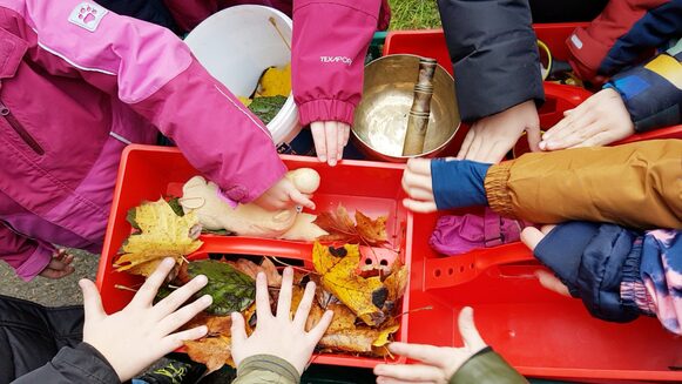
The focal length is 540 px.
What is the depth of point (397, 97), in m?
1.17
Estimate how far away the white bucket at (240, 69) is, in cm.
117.6
